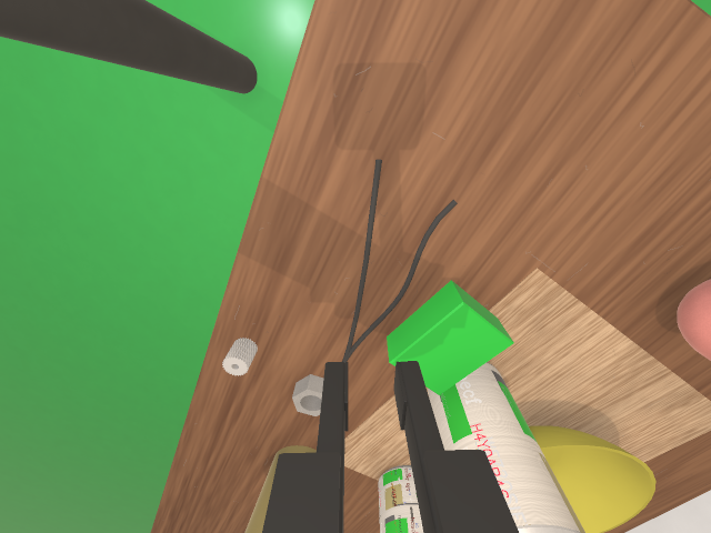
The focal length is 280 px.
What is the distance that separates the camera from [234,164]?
874 mm

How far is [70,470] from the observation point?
1.688 metres

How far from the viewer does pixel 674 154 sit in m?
0.172

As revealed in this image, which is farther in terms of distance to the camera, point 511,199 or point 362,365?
point 362,365

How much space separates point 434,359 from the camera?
0.210m

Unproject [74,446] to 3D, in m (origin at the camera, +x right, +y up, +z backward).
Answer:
(-1.556, -1.002, -1.578)

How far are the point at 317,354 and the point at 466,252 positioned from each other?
0.500 feet

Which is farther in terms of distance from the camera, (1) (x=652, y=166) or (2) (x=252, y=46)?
(2) (x=252, y=46)

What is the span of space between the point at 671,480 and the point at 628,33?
459mm

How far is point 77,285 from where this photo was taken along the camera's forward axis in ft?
3.589

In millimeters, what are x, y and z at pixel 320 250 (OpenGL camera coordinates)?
(-26, 12, -208)

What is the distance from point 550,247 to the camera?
0.201 meters

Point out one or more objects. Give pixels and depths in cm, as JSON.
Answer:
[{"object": "block", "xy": [448, 338], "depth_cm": 20.0}, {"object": "gear", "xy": [240, 356], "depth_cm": 23.0}, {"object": "nut", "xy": [309, 402], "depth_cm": 26.9}, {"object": "bowl", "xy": [596, 476], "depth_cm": 29.2}, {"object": "can", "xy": [507, 448], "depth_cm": 17.8}]

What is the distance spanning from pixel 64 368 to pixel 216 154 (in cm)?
128.5

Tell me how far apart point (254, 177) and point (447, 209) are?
831 millimetres

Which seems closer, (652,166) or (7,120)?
(652,166)

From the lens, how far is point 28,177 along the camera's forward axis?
91.1 centimetres

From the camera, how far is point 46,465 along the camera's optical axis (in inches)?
65.92
